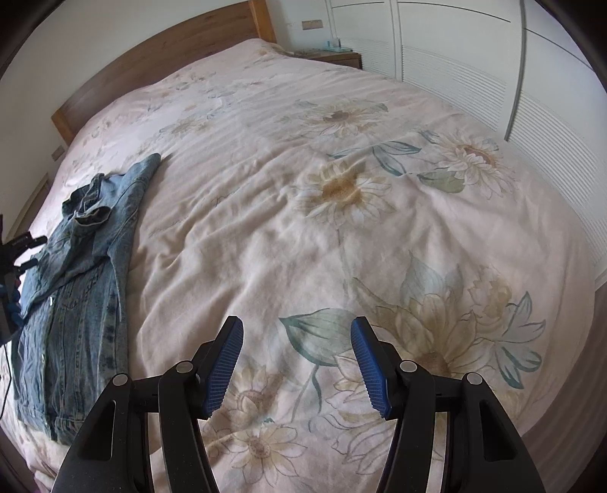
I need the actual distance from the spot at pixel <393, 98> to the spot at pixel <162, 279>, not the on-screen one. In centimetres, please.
about 45.7 cm
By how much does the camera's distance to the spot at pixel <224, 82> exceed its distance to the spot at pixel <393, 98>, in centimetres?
about 34.0 cm
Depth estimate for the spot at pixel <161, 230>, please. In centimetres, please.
about 23.8 cm
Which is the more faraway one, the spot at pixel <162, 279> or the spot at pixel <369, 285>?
the spot at pixel <162, 279>
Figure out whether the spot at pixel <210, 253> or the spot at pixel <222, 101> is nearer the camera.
the spot at pixel <210, 253>
